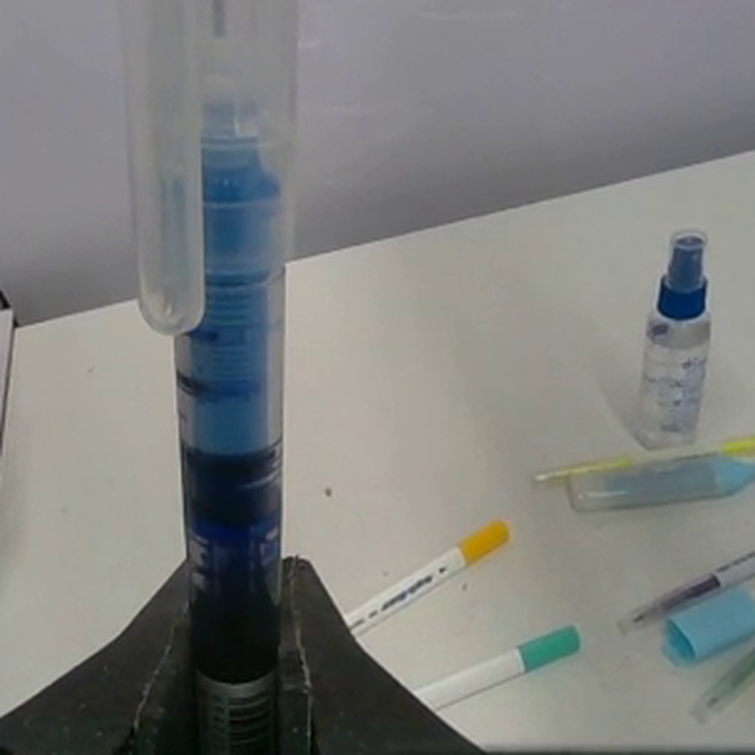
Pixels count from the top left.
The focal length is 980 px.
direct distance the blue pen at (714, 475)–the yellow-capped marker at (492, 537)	5 in.
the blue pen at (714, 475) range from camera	20 in.
